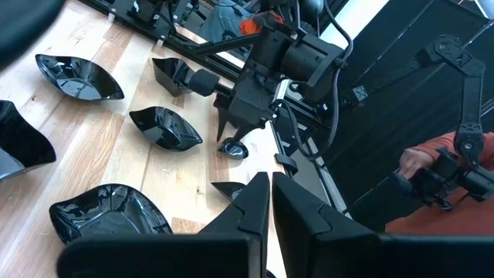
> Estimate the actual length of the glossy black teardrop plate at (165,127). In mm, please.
Tip to tip, the glossy black teardrop plate at (165,127) measures about 101 millimeters.
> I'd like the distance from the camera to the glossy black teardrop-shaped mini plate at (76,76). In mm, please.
The glossy black teardrop-shaped mini plate at (76,76) lies at roughly 348 millimeters from the camera.
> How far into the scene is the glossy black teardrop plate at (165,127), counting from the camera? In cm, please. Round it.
The distance between the lens and the glossy black teardrop plate at (165,127) is 37 centimeters.
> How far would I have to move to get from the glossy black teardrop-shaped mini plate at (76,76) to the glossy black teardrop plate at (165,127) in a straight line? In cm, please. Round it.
In the real scene, the glossy black teardrop-shaped mini plate at (76,76) and the glossy black teardrop plate at (165,127) are separated by 14 centimeters, point to point.
